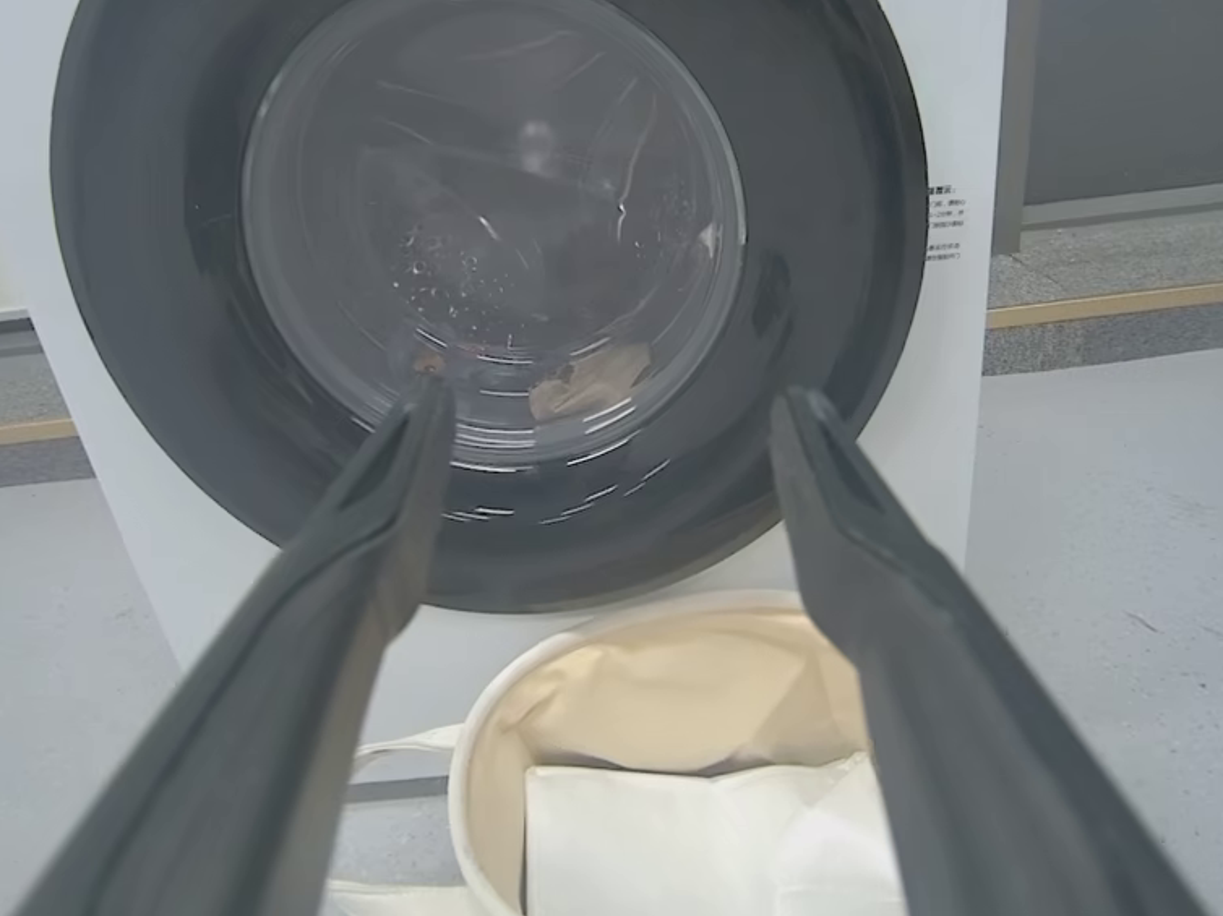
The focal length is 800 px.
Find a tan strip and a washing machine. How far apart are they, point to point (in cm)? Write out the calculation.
Tan strip: at (26, 432), depth ≈ 128.8 cm
Washing machine: at (466, 55), depth ≈ 47.4 cm
Offset across the image ≈ 95.2 cm
Depth offset = 128.8 - 47.4 = 81.4 cm
Distance = √(offset across the image² + depth offset²) = √(95.2² + 81.4²) = 125.3 cm
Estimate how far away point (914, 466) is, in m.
0.567
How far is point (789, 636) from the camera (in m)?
0.591
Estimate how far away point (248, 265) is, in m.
0.513
